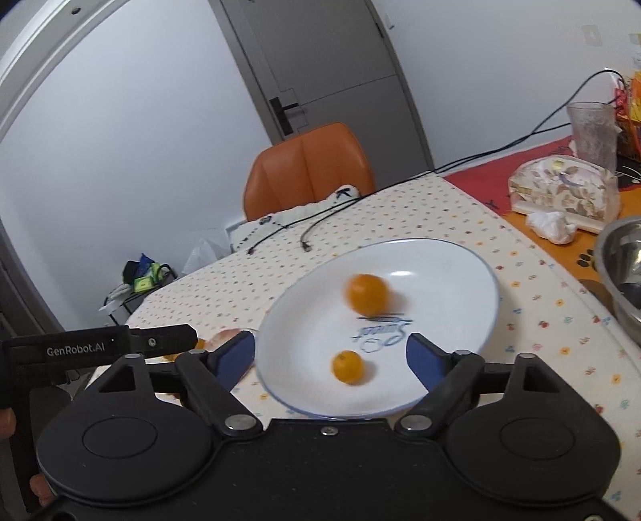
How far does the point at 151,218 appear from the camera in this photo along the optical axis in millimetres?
1740

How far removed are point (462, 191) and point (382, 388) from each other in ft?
1.193

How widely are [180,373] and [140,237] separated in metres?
2.137

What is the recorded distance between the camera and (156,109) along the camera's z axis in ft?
4.719

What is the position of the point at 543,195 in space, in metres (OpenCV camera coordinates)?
(0.252, -0.082, 0.280)

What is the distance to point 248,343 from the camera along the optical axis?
0.409 ft

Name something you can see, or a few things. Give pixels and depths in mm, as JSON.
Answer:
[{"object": "white plate", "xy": [453, 257], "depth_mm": 258}, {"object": "larger", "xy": [367, 293], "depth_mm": 261}, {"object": "smaller", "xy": [347, 367], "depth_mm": 214}]

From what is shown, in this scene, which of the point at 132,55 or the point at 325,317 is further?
the point at 132,55

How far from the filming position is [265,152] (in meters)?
1.018

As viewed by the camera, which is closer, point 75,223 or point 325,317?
point 325,317

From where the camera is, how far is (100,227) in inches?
67.18

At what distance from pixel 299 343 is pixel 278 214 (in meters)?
0.725

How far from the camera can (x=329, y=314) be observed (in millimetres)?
300

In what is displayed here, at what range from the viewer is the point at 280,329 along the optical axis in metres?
0.276

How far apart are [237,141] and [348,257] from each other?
1575mm

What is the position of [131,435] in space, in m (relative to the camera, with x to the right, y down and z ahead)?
(-0.040, 0.035, 0.044)

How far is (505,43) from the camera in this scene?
61.0cm

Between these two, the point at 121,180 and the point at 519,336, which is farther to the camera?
the point at 121,180
